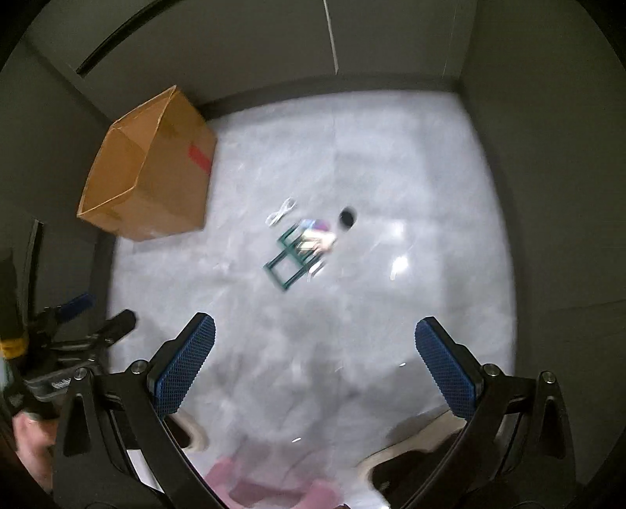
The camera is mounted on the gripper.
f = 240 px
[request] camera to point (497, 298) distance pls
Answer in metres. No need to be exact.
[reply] 0.37 m
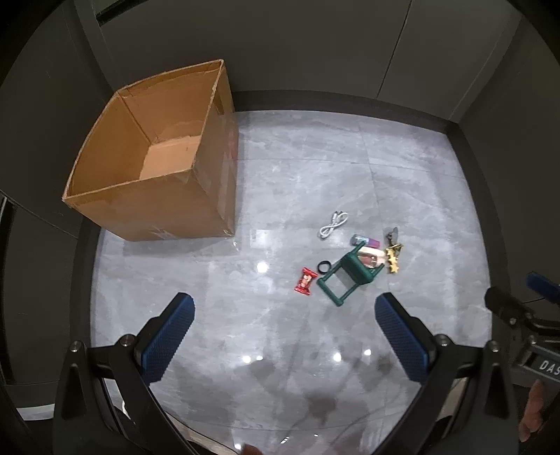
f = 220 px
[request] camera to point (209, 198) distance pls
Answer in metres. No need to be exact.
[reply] 0.27 m
